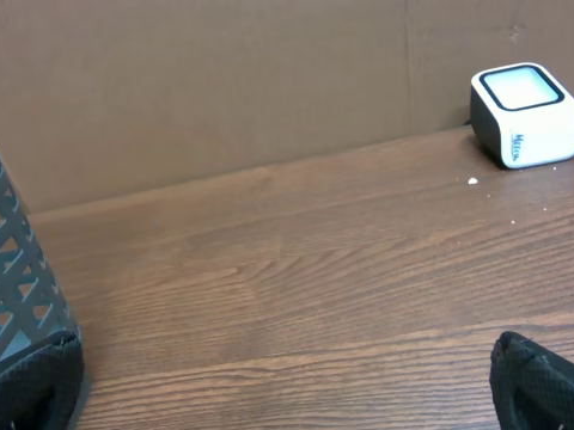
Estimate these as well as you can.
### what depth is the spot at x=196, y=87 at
That's 58.0 centimeters.

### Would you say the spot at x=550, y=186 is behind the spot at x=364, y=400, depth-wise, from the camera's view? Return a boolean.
true

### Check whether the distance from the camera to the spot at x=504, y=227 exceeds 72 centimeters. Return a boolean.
false

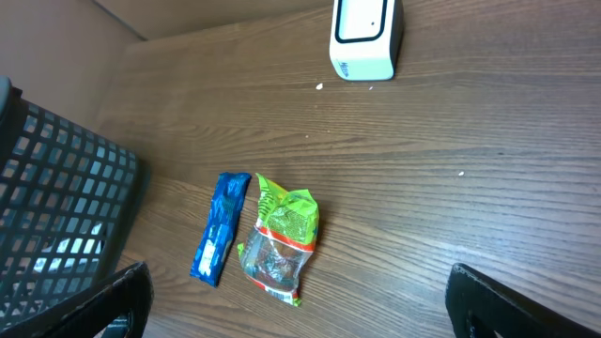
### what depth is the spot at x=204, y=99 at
That's 65.9 centimeters.

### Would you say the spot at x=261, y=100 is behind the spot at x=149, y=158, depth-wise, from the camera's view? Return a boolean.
false

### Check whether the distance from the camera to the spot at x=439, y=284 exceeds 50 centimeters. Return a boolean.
false

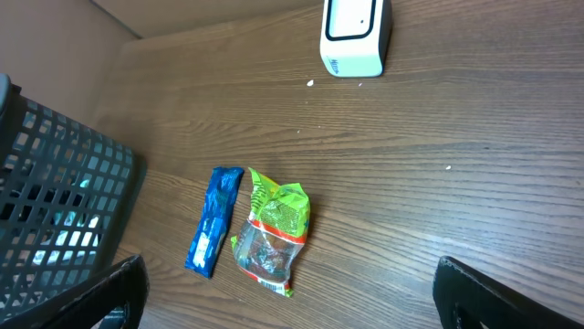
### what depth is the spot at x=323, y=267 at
That's 40.0 centimeters.

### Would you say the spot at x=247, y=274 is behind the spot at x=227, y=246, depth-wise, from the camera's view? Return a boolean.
false

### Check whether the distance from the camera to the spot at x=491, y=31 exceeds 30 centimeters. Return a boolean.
true

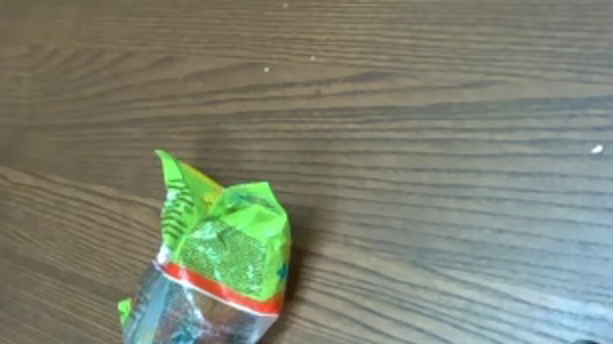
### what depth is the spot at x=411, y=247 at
That's 40.6 centimeters.

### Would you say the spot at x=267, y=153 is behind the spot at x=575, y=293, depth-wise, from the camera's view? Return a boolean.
true

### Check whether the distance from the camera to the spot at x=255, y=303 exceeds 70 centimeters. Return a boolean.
false

